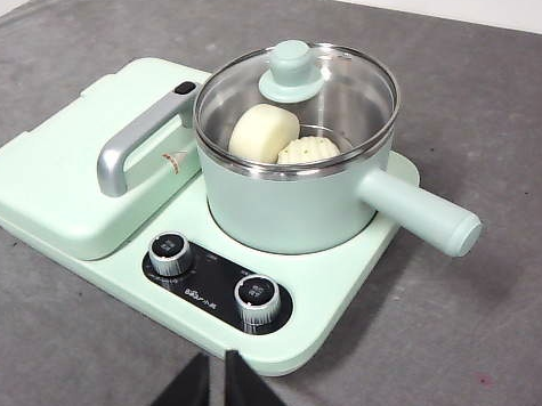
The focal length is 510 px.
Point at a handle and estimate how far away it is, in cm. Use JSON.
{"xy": [417, 212], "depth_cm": 34.6}
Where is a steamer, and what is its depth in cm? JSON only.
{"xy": [297, 192], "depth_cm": 36.4}
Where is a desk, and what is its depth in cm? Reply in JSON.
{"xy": [479, 317], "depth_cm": 42.0}
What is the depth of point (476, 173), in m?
0.527
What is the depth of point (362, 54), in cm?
39.4
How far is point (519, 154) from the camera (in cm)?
53.8
